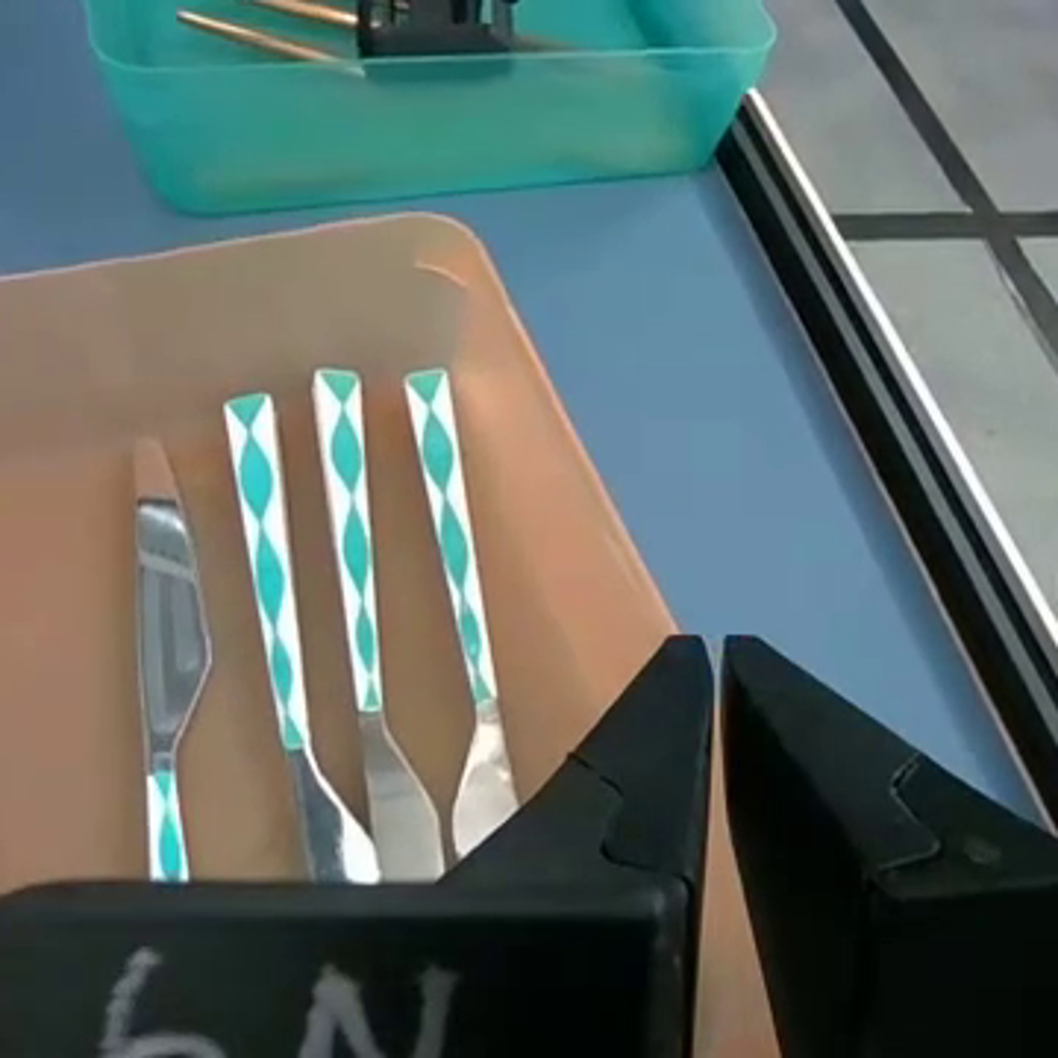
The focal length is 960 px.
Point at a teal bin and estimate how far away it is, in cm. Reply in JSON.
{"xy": [265, 133], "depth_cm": 33.5}
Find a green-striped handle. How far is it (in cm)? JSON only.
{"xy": [427, 383], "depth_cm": 33.1}
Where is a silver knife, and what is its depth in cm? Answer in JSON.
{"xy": [171, 630], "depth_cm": 27.5}
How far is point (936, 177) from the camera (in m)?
1.864
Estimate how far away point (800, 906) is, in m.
0.077
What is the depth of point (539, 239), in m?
0.396
